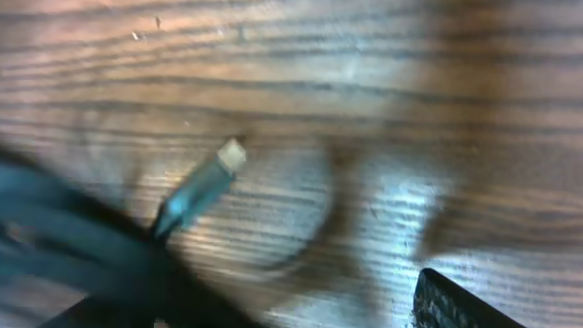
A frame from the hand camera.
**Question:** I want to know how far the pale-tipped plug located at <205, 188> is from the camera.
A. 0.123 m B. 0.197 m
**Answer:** A

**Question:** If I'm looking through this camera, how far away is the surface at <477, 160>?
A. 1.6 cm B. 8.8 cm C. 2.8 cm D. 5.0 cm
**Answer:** B

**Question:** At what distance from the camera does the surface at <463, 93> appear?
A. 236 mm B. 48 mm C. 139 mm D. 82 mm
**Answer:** D

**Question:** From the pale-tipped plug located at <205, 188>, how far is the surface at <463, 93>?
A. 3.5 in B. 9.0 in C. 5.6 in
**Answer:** A

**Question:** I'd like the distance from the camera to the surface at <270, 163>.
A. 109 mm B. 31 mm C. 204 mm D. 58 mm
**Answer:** A

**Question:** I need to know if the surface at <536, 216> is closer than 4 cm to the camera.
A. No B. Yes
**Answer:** A

